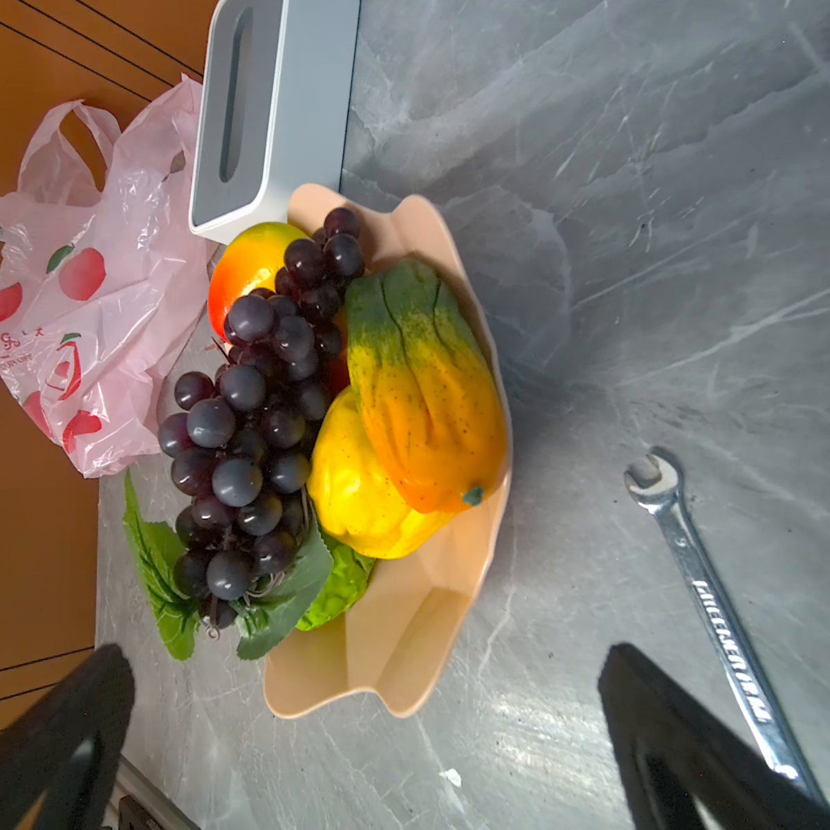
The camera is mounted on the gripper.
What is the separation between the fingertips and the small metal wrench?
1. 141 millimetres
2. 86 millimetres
1
